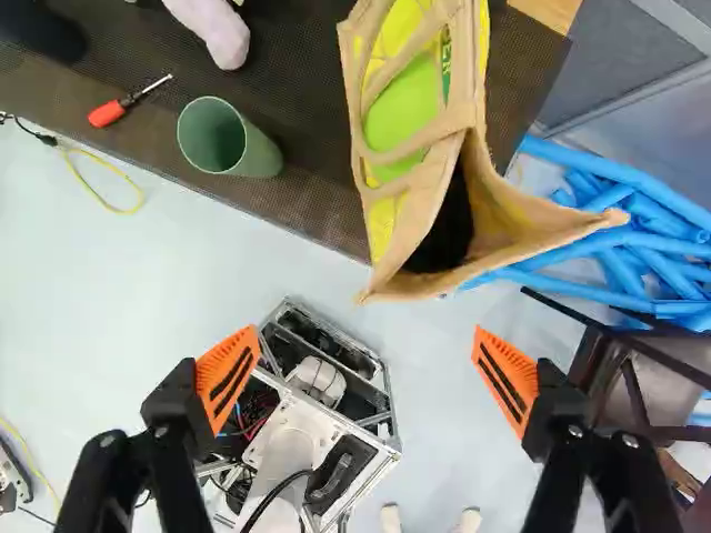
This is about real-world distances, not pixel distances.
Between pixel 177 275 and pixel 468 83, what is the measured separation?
1.386m

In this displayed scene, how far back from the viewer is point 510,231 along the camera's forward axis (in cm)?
24.5

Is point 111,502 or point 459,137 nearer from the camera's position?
point 111,502

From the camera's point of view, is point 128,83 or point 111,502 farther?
point 128,83

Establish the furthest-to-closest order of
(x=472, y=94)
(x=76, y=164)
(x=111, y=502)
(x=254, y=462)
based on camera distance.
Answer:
(x=76, y=164) > (x=254, y=462) > (x=472, y=94) > (x=111, y=502)

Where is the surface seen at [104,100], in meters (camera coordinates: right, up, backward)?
(-0.479, 0.325, -0.467)

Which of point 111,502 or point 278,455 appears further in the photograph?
point 278,455

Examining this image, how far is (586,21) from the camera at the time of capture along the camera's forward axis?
519 millimetres

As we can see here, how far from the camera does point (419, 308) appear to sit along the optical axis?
1.236 meters

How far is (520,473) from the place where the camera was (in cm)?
141.9

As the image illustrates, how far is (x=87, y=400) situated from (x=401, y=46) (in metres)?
2.052

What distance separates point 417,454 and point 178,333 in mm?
1358

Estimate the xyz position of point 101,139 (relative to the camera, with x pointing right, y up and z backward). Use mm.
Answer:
(-496, 260, -482)

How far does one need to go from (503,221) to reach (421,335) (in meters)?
1.073

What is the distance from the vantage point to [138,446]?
0.103 meters

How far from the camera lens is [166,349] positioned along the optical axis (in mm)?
1289

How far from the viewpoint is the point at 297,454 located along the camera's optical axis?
2.081ft

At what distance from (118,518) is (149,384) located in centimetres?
166.7

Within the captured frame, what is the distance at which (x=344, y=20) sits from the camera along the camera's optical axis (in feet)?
1.437

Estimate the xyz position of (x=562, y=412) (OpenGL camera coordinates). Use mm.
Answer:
(84, -58, -112)

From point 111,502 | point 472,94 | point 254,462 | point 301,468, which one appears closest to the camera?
point 111,502

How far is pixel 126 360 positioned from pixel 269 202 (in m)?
1.397

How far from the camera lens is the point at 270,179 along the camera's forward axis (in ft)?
1.646
